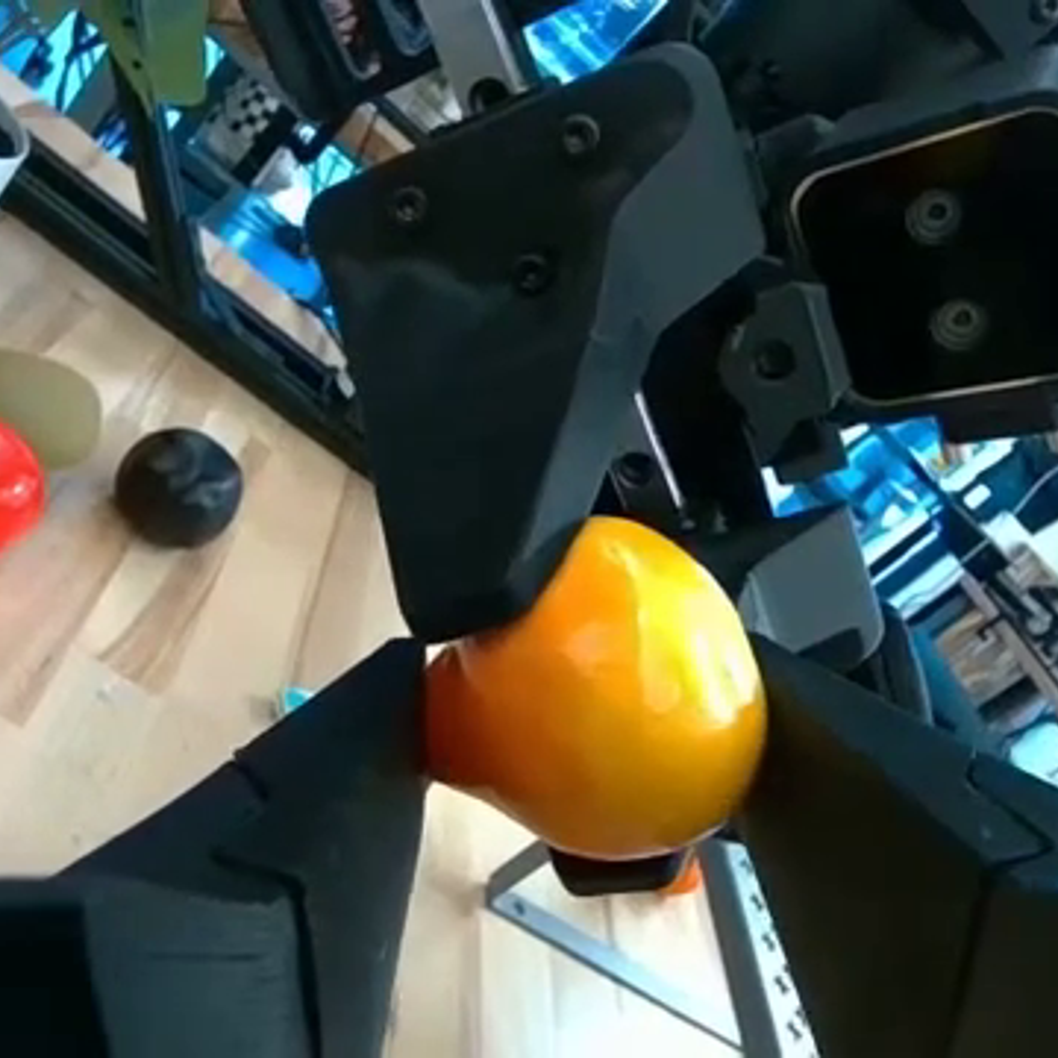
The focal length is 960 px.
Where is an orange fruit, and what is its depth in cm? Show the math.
Location: (589, 703)
Endpoints: (503, 808), (730, 604)
Size in pixels = sqrt((730 - 503)**2 + (808 - 604)**2) = 305 px
Real size ~ 2.7 cm
Depth = focal length * real size / size in pixels = 960 * 2.7 / 305 = 8.5 cm
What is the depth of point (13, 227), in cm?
56.3
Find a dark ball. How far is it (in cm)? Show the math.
Location: (177, 474)
Endpoints: (116, 487), (242, 487)
Size in pixels = 242 - 116 = 126 px
Real size ~ 5.7 cm
Depth = focal length * real size / size in pixels = 960 * 5.7 / 126 = 43.4 cm
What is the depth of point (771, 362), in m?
0.16
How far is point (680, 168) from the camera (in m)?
0.11
